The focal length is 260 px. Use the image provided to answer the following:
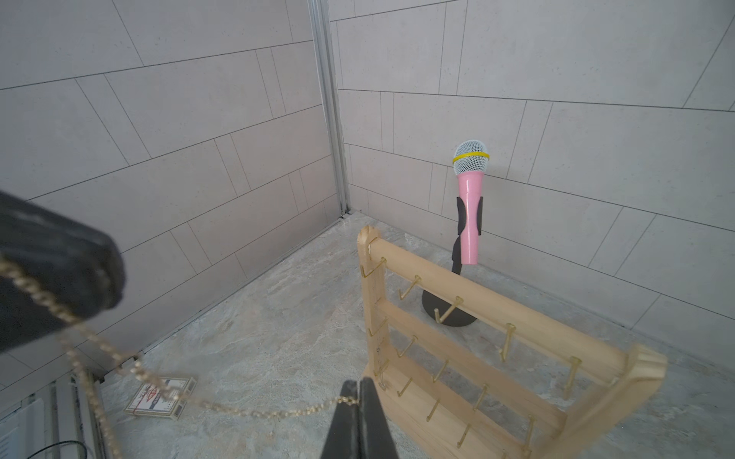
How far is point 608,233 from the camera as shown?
0.421 m

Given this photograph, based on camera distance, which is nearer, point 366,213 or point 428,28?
point 428,28

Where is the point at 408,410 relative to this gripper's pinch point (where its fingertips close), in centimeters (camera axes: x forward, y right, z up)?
(26.3, 7.2, -16.6)

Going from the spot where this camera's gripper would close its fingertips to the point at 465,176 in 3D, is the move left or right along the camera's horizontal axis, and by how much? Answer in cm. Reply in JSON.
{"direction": "right", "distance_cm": 16.5}

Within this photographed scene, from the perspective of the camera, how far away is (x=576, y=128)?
1.282 feet

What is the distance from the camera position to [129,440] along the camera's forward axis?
1.370 feet

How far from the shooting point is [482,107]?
1.551ft

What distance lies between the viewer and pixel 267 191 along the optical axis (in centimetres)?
68.9

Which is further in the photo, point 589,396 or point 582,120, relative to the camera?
point 582,120

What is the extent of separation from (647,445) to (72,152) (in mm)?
942

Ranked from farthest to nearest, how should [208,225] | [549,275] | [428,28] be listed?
[208,225] > [549,275] > [428,28]

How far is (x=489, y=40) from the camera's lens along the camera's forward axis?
41.4cm

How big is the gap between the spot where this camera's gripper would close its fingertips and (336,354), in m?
0.419

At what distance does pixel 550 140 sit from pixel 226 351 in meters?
0.690

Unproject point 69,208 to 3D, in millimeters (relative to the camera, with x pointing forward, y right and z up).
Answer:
(444, -496, 58)

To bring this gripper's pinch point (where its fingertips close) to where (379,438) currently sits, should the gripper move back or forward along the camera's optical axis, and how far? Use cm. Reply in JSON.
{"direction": "back", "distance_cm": 2.9}

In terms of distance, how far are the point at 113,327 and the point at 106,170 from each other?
31.2 cm

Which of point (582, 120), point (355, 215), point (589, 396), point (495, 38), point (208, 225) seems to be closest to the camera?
point (589, 396)

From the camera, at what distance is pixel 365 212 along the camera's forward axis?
856mm

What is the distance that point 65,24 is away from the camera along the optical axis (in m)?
0.376

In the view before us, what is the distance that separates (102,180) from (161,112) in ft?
0.507

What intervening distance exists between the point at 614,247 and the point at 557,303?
135 millimetres

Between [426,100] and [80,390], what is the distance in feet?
2.838

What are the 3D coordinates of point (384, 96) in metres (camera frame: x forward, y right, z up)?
(0.604, 0.068, 0.322)

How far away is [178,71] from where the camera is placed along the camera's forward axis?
1.584ft

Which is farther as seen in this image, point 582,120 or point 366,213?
point 366,213

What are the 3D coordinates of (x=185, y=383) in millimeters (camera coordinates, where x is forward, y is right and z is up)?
(462, -306, -234)
